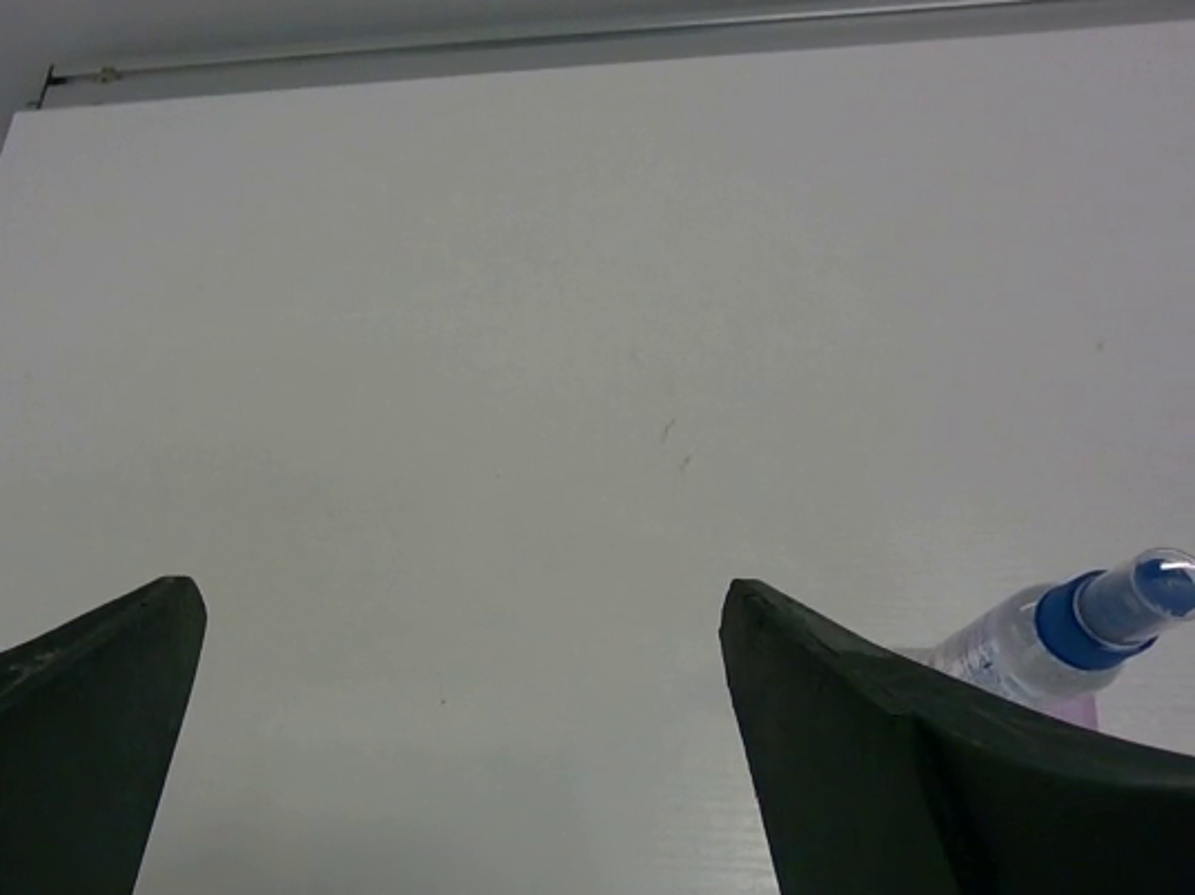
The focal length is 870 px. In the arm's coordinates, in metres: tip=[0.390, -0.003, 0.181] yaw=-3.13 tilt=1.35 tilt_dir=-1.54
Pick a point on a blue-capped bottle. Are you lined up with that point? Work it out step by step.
Blue-capped bottle: pixel (1055, 642)
Spot straight below the gripper: (533, 769)
Offset right in the image ≈ 0.139 m
Offset up in the image ≈ 0.012 m
Image right, in the arm's axes = (cos(yaw), sin(yaw)) = (cos(-3.13), sin(-3.13)) = (-1.000, -0.012)
Image up, in the arm's axes = (-sin(yaw), cos(yaw)) = (0.012, -1.000)
Move = offset right × image right + offset up × image up = 0.139 × (-1.000, -0.012) + 0.012 × (0.012, -1.000) = (-0.139, -0.014) m
Target = tip + move = (0.390, -0.003) + (-0.139, -0.014) = (0.251, -0.017) m
Distance to move = √((-0.139)² + (-0.014)²) = 0.140 m
Lined up (within 0.02 m)? 0.140 ≥ 0.02, so no
